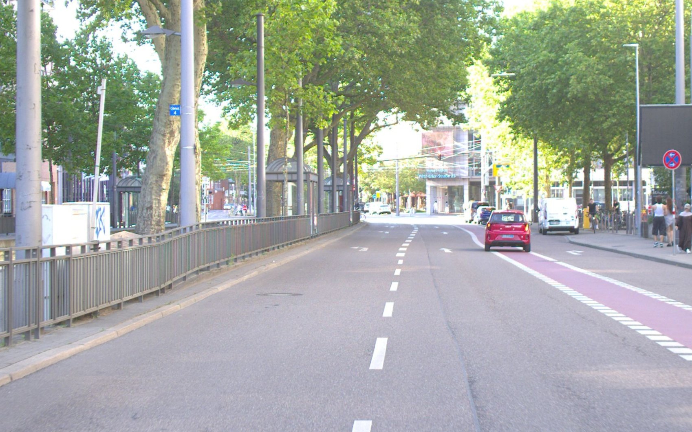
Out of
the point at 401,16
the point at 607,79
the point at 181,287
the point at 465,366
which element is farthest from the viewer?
the point at 607,79

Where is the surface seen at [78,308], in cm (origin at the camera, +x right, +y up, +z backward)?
(-311, -106, -1621)

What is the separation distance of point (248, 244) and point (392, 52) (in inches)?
1067

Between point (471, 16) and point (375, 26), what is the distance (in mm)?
5089

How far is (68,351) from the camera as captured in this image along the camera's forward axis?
13470mm

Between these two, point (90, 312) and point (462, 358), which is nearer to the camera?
point (462, 358)

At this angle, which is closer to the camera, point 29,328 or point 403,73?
point 29,328

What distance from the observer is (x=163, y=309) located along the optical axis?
19121mm

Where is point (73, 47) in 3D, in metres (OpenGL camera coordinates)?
(-13.54, 8.35, -69.39)

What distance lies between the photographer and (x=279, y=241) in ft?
126

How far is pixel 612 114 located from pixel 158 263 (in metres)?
59.9

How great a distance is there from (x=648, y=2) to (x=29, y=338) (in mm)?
67882

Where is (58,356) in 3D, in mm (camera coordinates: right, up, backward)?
(-2676, -1302, -13025)

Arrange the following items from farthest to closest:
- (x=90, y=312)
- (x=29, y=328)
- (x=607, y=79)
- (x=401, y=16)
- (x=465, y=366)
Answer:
1. (x=607, y=79)
2. (x=401, y=16)
3. (x=90, y=312)
4. (x=29, y=328)
5. (x=465, y=366)

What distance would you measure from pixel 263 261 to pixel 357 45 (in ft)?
78.3

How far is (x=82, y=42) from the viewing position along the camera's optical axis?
70.2 m

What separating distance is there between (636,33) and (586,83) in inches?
156

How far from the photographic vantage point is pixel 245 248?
3132cm

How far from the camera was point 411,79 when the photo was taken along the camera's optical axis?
198 feet

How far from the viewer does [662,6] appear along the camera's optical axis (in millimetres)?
77363

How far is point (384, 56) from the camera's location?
5755 cm

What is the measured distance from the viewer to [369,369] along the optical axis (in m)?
12.7

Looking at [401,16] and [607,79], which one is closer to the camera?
[401,16]
